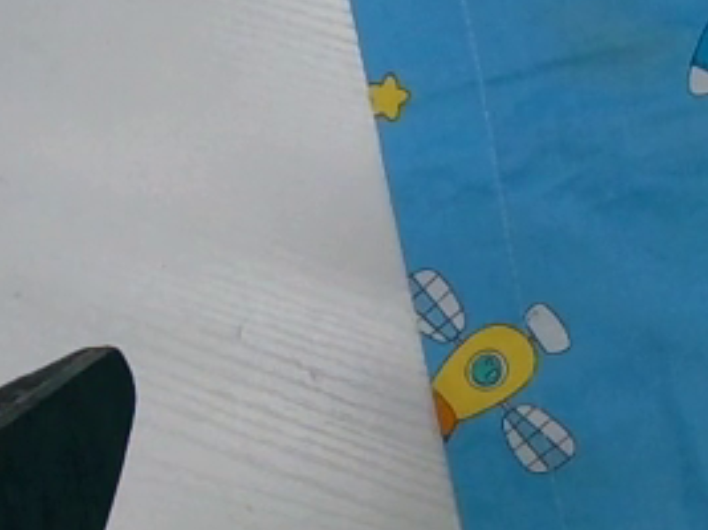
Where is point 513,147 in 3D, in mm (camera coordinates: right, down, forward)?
(44, -32, 280)

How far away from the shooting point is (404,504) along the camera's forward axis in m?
0.296

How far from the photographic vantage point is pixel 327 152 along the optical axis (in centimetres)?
28.9

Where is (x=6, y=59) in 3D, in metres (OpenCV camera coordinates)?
(-0.096, -0.057, 0.301)

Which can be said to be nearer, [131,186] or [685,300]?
[685,300]

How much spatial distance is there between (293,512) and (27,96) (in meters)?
0.139

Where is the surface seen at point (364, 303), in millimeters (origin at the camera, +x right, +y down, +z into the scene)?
(4, 11, 291)

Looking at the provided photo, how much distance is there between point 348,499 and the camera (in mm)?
298

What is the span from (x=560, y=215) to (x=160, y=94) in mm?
116

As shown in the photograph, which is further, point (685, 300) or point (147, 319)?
point (147, 319)

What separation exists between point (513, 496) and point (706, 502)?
5.4 centimetres

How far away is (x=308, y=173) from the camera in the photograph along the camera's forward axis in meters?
0.290

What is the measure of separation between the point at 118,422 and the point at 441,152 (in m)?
0.153

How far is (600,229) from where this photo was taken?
27.8cm

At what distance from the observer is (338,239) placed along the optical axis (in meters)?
0.291

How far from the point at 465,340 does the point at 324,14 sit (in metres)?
0.097

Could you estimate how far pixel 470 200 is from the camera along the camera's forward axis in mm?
283

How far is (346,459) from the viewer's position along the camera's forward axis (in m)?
0.297

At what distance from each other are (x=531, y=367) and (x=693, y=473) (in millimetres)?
54

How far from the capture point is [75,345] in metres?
0.306
